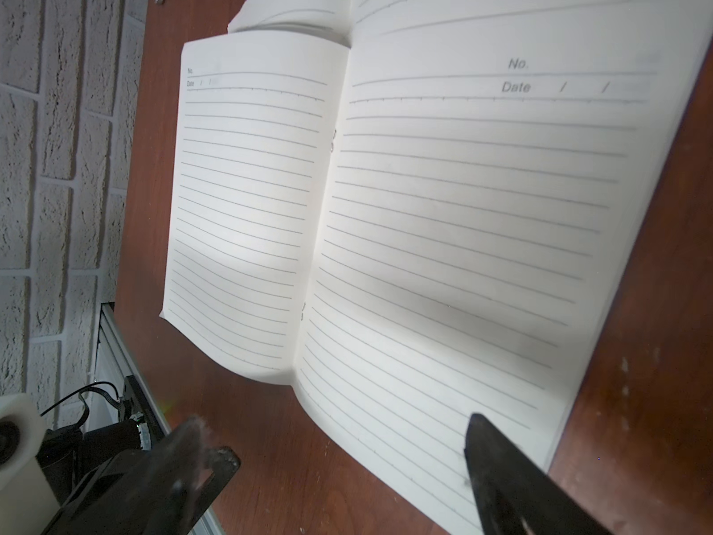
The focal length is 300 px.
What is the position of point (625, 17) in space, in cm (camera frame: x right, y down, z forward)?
(9.1, -7.9, 10.7)

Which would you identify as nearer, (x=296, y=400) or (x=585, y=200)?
(x=585, y=200)

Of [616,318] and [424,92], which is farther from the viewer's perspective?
[424,92]

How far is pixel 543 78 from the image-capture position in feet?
0.393

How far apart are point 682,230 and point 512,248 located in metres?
0.047

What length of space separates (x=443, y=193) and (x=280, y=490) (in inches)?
8.57

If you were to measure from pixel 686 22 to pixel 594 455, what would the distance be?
0.442 ft

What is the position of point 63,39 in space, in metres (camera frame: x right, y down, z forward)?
(-0.436, -0.315, 0.411)

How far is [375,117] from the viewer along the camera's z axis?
163mm

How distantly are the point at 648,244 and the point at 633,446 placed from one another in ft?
0.206

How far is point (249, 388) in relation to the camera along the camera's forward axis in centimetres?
23.8

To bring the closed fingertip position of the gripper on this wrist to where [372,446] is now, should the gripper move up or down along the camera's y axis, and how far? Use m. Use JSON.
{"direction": "down", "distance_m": 0.042}

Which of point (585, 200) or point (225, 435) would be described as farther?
point (225, 435)

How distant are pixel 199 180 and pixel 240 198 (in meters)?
0.059

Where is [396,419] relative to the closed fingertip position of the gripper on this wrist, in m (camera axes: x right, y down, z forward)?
(0.026, 0.024, 0.062)

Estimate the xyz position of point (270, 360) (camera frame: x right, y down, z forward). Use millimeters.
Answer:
(-64, 64, 217)

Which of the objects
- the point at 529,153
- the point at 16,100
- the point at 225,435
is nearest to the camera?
the point at 529,153

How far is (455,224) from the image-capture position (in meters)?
0.140

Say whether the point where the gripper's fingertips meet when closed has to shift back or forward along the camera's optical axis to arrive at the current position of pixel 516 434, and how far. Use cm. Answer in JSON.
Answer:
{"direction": "forward", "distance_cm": 3.0}

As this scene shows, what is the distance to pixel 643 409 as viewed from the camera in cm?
10.5

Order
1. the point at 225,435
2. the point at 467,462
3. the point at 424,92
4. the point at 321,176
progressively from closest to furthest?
the point at 467,462
the point at 424,92
the point at 321,176
the point at 225,435

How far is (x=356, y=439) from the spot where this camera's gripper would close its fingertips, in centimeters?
8.9

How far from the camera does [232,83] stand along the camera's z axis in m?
0.212

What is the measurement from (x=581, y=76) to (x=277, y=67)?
0.538ft

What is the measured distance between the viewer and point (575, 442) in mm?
116

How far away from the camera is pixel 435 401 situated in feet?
0.479

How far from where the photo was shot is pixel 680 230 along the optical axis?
0.331 feet
